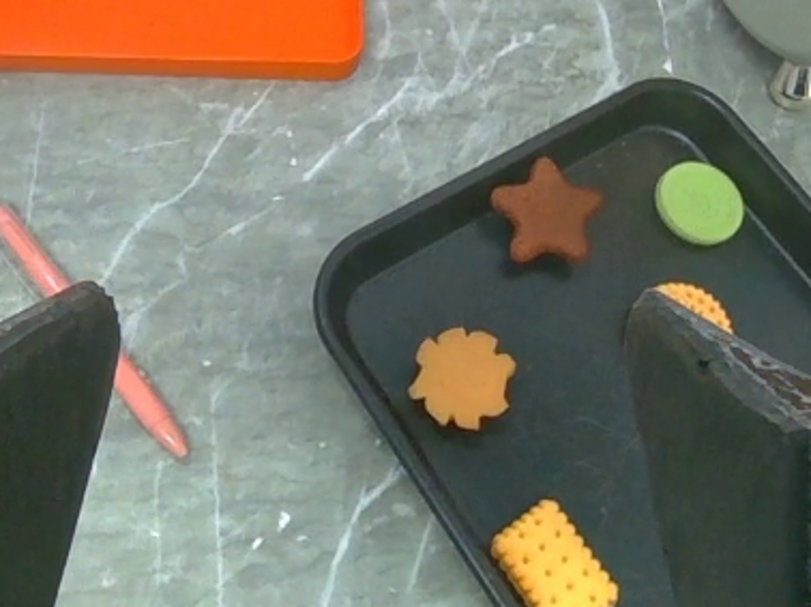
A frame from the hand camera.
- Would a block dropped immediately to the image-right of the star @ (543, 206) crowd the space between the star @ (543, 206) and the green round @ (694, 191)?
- yes
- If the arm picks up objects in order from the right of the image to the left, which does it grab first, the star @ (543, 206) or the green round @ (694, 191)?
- the green round
